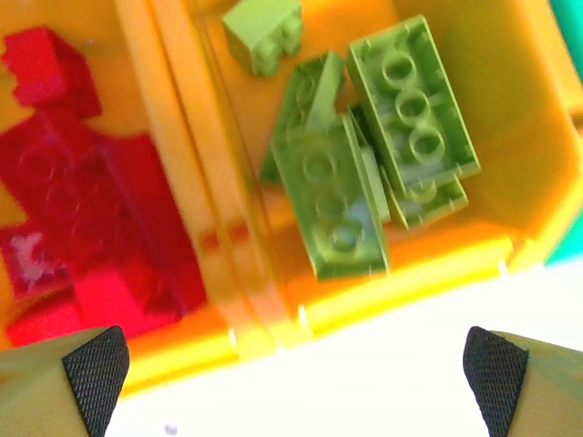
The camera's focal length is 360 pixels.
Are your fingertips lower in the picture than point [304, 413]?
no
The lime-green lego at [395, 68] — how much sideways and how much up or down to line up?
39 mm to the right, 62 mm up
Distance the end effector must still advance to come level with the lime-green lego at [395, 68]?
88 mm
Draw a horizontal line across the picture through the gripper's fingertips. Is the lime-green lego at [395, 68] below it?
no
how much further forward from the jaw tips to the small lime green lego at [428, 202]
82 mm
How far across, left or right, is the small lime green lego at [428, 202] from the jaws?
60 mm to the right
